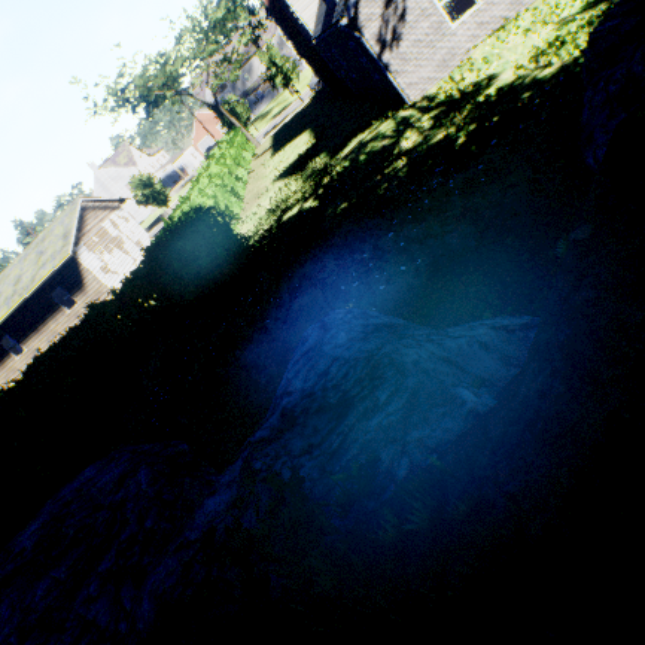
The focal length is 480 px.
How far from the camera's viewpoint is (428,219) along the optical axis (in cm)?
884

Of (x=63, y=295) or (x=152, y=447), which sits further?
(x=63, y=295)

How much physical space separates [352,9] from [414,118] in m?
3.69

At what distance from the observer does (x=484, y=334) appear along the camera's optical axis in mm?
2603

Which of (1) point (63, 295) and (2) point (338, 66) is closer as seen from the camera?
(2) point (338, 66)

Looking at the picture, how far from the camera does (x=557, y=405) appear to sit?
4.29 feet

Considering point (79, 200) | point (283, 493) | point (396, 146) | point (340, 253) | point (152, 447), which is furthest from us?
point (79, 200)

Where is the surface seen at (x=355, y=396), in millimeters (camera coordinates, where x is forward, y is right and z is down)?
(2297, 138, 332)

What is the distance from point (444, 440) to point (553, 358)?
1.91 feet

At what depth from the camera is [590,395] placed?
1258 millimetres

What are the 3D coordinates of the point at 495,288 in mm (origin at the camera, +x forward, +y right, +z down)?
(6206, 2099, -462)

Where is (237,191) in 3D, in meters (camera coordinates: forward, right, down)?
(23.66, -4.42, -6.81)

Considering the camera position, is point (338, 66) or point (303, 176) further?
point (338, 66)

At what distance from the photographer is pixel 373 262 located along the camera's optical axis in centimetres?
895

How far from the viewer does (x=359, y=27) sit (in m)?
13.6

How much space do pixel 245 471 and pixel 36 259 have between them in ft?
101

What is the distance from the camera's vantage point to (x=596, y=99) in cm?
448

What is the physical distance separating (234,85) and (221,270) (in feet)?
226

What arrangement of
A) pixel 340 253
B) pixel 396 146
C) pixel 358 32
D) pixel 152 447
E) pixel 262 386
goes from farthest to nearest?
pixel 358 32 > pixel 396 146 > pixel 340 253 > pixel 262 386 > pixel 152 447

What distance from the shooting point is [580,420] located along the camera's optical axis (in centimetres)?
123

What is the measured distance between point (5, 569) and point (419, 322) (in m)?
5.38

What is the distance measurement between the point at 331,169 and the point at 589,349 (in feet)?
46.8

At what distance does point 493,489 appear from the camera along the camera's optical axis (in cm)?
130
